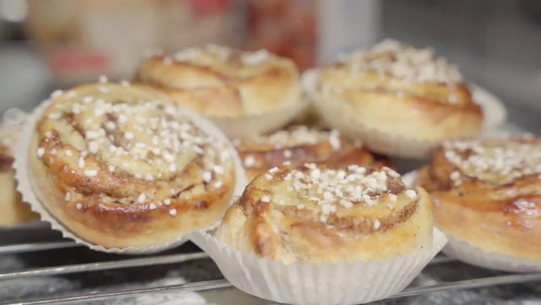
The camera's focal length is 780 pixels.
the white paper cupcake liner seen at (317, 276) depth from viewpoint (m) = 0.268
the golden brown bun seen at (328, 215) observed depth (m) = 0.274
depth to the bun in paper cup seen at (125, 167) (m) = 0.312
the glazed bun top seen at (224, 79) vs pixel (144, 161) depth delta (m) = 0.065
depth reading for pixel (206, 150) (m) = 0.340
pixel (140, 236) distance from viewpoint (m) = 0.307
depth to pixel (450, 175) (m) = 0.337
